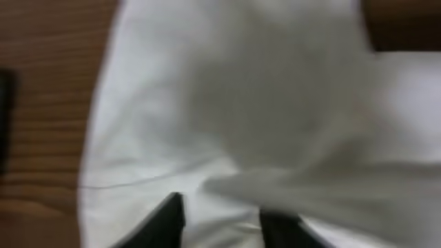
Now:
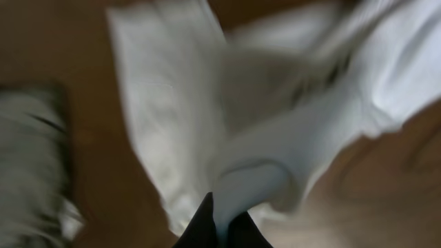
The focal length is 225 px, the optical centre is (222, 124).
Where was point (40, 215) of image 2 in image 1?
out of view
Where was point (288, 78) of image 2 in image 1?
out of view
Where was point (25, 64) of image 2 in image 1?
out of view
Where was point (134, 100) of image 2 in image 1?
[158, 175]
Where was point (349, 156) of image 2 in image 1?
out of view
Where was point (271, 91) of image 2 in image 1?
out of view
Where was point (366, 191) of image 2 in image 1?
out of view
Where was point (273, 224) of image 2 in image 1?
out of view
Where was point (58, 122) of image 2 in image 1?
out of view
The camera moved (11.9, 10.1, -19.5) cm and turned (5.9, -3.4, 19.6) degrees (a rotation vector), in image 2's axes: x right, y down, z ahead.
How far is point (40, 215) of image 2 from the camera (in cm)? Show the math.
Same point in image 1: out of view, so can't triangulate
Depth by eye: about 30.4 cm
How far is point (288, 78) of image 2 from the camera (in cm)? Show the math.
Same point in image 1: out of view, so can't triangulate
Depth by eye: about 30.8 cm
